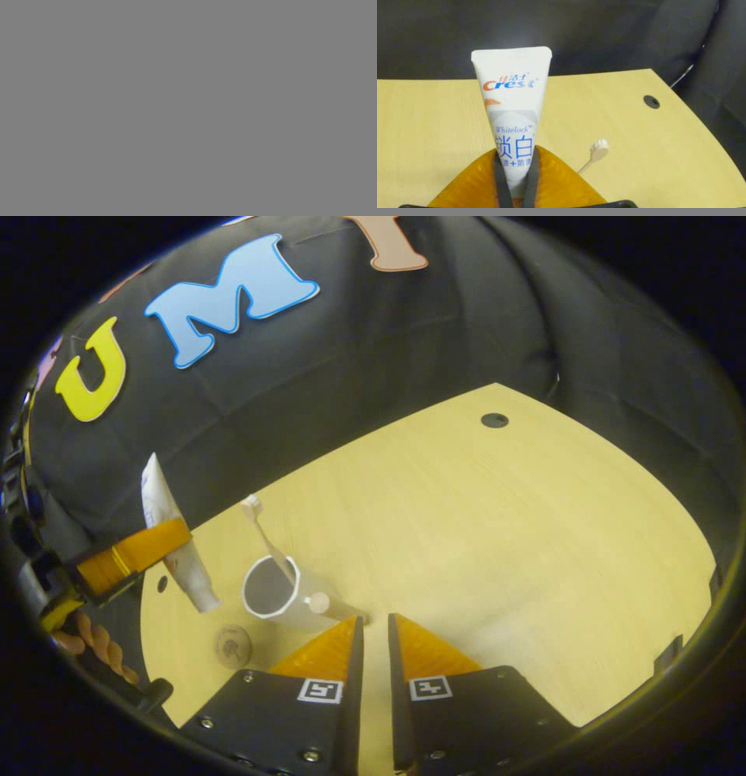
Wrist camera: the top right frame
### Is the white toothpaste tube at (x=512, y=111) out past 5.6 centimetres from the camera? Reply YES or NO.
YES

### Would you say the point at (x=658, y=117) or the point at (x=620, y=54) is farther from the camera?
point at (x=620, y=54)

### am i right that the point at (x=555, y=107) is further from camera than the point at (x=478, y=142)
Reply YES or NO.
YES

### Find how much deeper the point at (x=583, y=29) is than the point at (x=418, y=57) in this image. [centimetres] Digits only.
15.1

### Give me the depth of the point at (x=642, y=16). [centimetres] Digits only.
69.2

